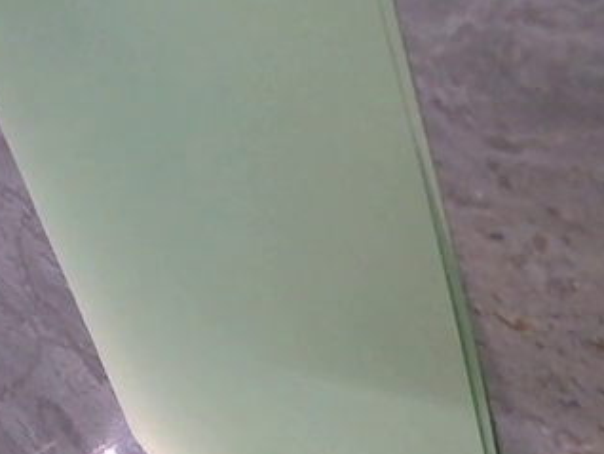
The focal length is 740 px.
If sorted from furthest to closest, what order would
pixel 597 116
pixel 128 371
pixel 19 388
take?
pixel 19 388
pixel 128 371
pixel 597 116

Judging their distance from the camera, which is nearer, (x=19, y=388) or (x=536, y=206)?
(x=536, y=206)

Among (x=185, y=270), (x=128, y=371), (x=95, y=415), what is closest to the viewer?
(x=185, y=270)

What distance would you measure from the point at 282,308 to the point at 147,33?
44 millimetres

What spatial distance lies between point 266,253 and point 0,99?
7.3 cm

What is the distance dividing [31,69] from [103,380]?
0.250 feet

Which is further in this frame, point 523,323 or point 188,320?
point 188,320

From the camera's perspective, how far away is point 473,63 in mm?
72

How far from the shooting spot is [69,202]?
147 mm

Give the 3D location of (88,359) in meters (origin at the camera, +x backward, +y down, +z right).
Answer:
(-0.177, 0.031, -0.050)

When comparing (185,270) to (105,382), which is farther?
(105,382)

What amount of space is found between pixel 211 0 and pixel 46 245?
89 mm

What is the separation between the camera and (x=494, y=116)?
7.3cm

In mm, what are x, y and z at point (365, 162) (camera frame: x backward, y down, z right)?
(-87, -8, 8)

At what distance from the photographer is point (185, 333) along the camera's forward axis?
137mm

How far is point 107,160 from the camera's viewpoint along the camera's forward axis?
13.0 centimetres

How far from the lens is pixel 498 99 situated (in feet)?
0.235

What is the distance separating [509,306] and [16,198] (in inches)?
4.76

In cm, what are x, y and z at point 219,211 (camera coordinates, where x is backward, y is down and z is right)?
(-11.3, -0.2, -1.2)

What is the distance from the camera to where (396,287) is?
3.65 inches

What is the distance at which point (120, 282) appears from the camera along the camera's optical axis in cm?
14.7

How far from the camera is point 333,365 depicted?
4.31 inches
